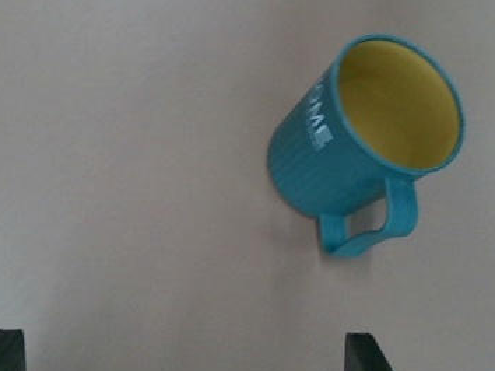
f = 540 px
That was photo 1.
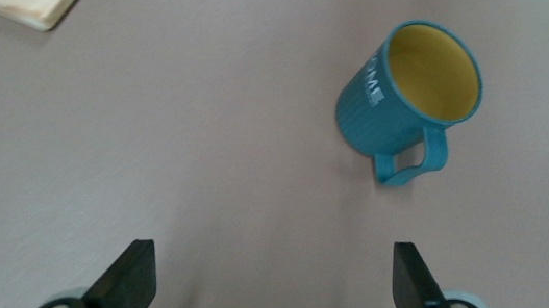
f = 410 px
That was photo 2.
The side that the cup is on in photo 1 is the right.
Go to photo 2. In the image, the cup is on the right.
